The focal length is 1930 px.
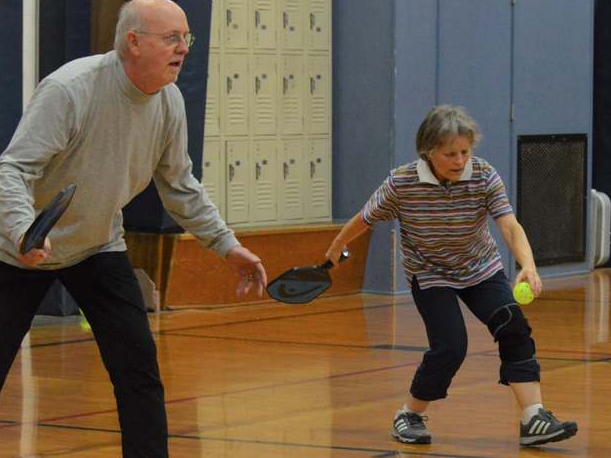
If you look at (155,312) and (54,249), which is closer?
(54,249)

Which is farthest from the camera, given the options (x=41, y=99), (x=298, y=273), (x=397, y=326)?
(x=397, y=326)

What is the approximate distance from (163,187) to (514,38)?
30.6 ft

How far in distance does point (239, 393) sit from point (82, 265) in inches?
138

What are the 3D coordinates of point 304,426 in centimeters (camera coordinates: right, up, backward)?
(0, -86, -842)

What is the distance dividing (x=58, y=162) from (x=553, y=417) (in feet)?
9.01

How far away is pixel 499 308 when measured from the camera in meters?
7.74

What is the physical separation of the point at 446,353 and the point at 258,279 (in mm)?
1943

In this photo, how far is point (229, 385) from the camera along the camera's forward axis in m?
9.69

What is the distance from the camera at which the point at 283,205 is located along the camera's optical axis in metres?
14.1

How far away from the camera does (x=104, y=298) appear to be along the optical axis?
237 inches

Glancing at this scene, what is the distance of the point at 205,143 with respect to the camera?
44.2 ft

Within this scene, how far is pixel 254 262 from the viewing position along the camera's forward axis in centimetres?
604

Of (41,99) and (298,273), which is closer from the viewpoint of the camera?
(41,99)

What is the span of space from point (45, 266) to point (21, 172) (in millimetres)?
364

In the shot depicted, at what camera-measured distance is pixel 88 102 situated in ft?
19.2

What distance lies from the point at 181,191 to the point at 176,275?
6.95 meters

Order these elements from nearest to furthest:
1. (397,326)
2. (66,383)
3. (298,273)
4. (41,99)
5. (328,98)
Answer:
(41,99) < (298,273) < (66,383) < (397,326) < (328,98)

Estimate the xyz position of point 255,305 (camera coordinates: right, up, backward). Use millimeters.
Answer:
(-349, -535, -13504)

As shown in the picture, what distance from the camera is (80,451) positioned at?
7.76 metres

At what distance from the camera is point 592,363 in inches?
410

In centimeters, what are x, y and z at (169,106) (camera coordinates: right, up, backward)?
(-42, 38, -602)
